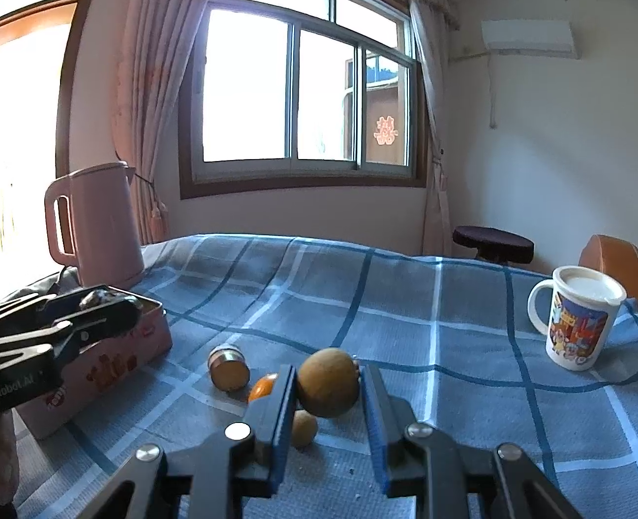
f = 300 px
> Please report the distance between the lens and the blue checked cloth near (458, 354). Answer in centimetres. Format: JSON
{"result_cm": 28.0}
> How far is the point at (185, 304) from where the picture was taken, in centimetres? Format: JSON
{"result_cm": 40.3}
> Say which is more distant from the camera: the brown fruit near (328, 380) or the small fruit near (304, 427). Format: JSON
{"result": "small fruit"}
> the depth at the point at (412, 102), in centimetres? Format: JSON
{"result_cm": 210.6}
> what is distance of the point at (168, 444) to the camera
Answer in centimetres. Format: JSON
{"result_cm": 16.9}
> Can you tell how far the point at (154, 185) is from the camera, in centimetres? Format: JSON
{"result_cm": 103.3}
> depth from camera for the point at (359, 515)
Answer in centimetres. Format: JSON
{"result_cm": 12.4}
